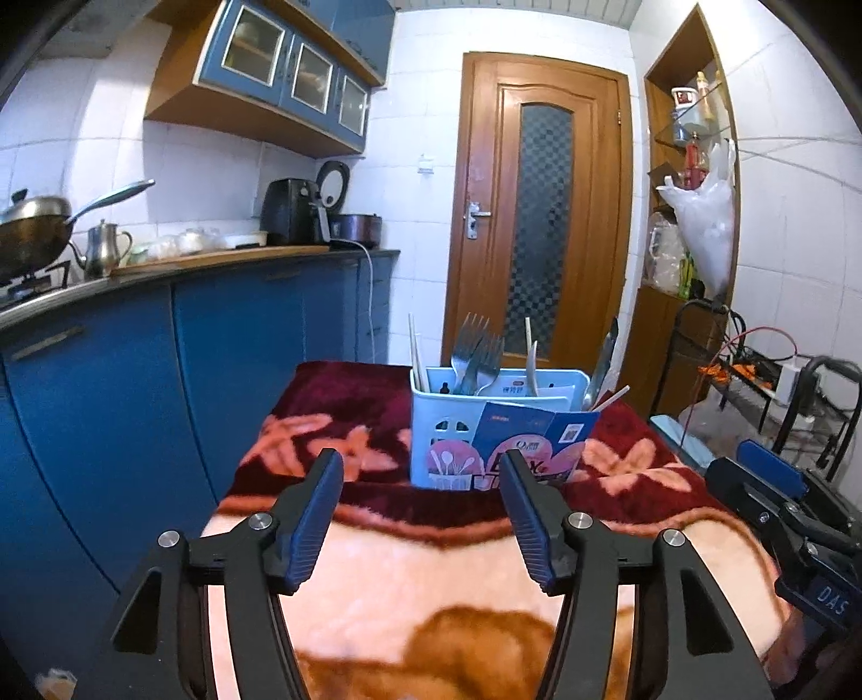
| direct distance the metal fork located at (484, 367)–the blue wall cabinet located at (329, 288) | 89.6 cm. |
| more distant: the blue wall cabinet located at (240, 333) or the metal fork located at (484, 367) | The blue wall cabinet. |
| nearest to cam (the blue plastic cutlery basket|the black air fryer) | The blue plastic cutlery basket. |
